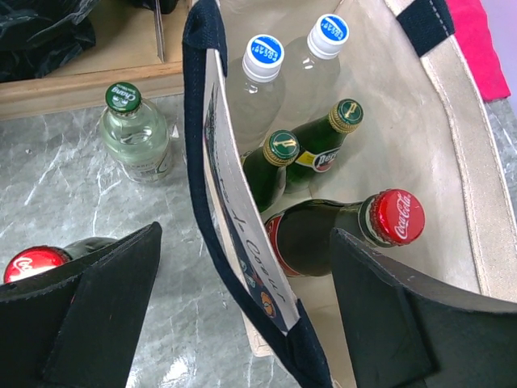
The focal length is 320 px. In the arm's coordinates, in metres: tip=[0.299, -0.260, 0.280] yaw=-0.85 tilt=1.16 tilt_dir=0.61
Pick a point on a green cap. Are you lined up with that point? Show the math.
Green cap: at (123, 94)
Spot straight below the gripper: (200, 264)
Error right in the picture ≈ -0.082 m
Error up in the picture ≈ 0.122 m
Picture right, in the arm's axes = (cos(yaw), sin(yaw)) = (cos(-0.85), sin(-0.85)) = (0.660, -0.751)
Picture up, in the arm's axes = (-sin(yaw), cos(yaw)) = (0.751, 0.660)
Move = error right × picture right + error up × picture up = -0.082 × (0.660, -0.751) + 0.122 × (0.751, 0.660) = (0.038, 0.142) m
Goal = tip + move = (0.299, -0.260) + (0.038, 0.142) = (0.337, -0.118) m
Length of the move = √(0.038² + 0.142²) = 0.147 m
Lined up (within 0.02 m)? 0.147 ≥ 0.02, so no
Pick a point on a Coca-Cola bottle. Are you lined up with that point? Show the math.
Coca-Cola bottle: at (388, 220)
Spot straight below the gripper: (200, 264)
Error right in the picture ≈ 0.065 m
Error up in the picture ≈ 0.008 m
Picture right, in the arm's axes = (cos(yaw), sin(yaw)) = (cos(-0.85), sin(-0.85)) = (0.660, -0.751)
Picture up, in the arm's axes = (-sin(yaw), cos(yaw)) = (0.751, 0.660)
Move = error right × picture right + error up × picture up = 0.065 × (0.660, -0.751) + 0.008 × (0.751, 0.660) = (0.049, -0.044) m
Goal = tip + move = (0.299, -0.260) + (0.049, -0.044) = (0.348, -0.304) m
Length of the move = √(0.049² + (-0.044)²) = 0.066 m
Lined up (within 0.02 m)? 0.066 ≥ 0.02, so no
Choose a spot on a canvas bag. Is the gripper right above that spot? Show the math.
Canvas bag: at (422, 141)
Spot straight below the gripper: (200, 264)
Error right in the picture ≈ 0.165 m
Error up in the picture ≈ 0.097 m
Picture right, in the arm's axes = (cos(yaw), sin(yaw)) = (cos(-0.85), sin(-0.85)) = (0.660, -0.751)
Picture up, in the arm's axes = (-sin(yaw), cos(yaw)) = (0.751, 0.660)
Move = error right × picture right + error up × picture up = 0.165 × (0.660, -0.751) + 0.097 × (0.751, 0.660) = (0.182, -0.060) m
Goal = tip + move = (0.299, -0.260) + (0.182, -0.060) = (0.481, -0.320) m
Length of the move = √(0.182² + (-0.060)²) = 0.192 m
Lined up (within 0.02 m)? 0.192 ≥ 0.02, so no
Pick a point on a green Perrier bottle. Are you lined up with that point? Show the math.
Green Perrier bottle: at (264, 165)
Spot straight below the gripper: (200, 264)
Error right in the picture ≈ 0.038 m
Error up in the picture ≈ 0.078 m
Picture right, in the arm's axes = (cos(yaw), sin(yaw)) = (cos(-0.85), sin(-0.85)) = (0.660, -0.751)
Picture up, in the arm's axes = (-sin(yaw), cos(yaw)) = (0.751, 0.660)
Move = error right × picture right + error up × picture up = 0.038 × (0.660, -0.751) + 0.078 × (0.751, 0.660) = (0.084, 0.023) m
Goal = tip + move = (0.299, -0.260) + (0.084, 0.023) = (0.383, -0.237) m
Length of the move = √(0.084² + 0.023²) = 0.087 m
Lined up (within 0.02 m)? 0.087 ≥ 0.02, so no
